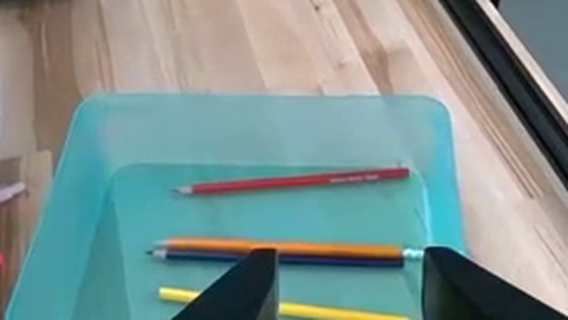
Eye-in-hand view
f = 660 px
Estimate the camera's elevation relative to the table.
It's 15.5 inches up.
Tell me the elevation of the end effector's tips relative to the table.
The tips are 11.7 inches up.
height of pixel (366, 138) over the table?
Its height is 1.1 inches.
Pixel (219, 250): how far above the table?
It's 0.0 inches up.
